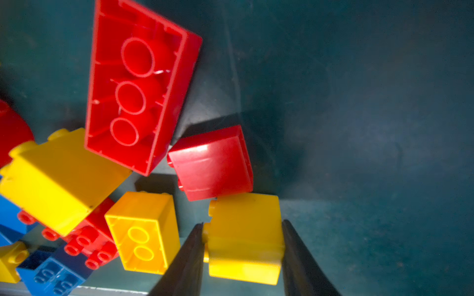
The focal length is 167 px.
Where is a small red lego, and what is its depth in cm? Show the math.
Location: (213, 164)
Endpoints: (177, 174), (249, 157)
Size in pixels = sqrt((249 - 177)^2 + (174 - 157)^2) = 74 px
Physical size ≈ 4.1 cm
Depth = focal length * physical size / size in pixels = 167 * 4.1 / 74 = 9.3 cm
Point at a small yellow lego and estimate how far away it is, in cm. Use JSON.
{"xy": [244, 238], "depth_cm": 8.2}
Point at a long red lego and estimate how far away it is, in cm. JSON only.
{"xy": [138, 84], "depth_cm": 7.0}
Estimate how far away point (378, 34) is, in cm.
7.4
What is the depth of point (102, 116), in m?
0.079
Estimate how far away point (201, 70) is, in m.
0.086
